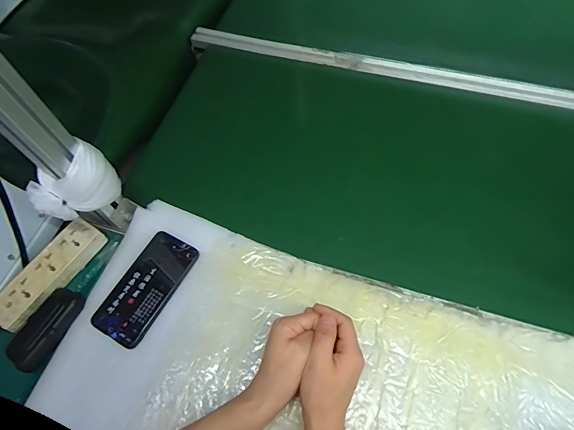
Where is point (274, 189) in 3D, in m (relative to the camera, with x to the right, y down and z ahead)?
(-0.026, -0.054, 0.799)

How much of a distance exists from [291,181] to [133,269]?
376 mm

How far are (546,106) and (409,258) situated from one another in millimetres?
371

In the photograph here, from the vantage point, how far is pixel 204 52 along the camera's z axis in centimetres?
83.2

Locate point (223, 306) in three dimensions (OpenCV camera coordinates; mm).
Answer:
(-87, 126, 527)

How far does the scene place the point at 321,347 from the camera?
410 millimetres

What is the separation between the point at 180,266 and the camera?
0.546 meters

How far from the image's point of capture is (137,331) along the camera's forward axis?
1.671 feet

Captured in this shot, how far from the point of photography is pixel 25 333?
0.510m

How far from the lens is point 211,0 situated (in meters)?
0.883

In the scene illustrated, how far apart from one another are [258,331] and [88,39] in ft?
2.358

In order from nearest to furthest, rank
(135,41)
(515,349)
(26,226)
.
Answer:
(515,349), (26,226), (135,41)

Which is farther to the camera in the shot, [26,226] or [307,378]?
[26,226]

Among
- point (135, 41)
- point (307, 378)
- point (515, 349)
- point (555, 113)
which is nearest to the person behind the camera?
point (307, 378)

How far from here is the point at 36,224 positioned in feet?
1.909

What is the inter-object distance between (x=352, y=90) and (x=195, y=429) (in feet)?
2.067

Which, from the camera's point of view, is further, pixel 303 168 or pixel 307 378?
pixel 303 168

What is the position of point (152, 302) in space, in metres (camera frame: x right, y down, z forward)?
(-0.184, 0.121, 0.526)

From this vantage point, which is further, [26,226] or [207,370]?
[26,226]

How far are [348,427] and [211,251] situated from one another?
0.292 meters

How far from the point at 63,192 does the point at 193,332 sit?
0.243 m

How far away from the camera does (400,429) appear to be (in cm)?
44.5

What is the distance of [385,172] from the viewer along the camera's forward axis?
31.62 inches
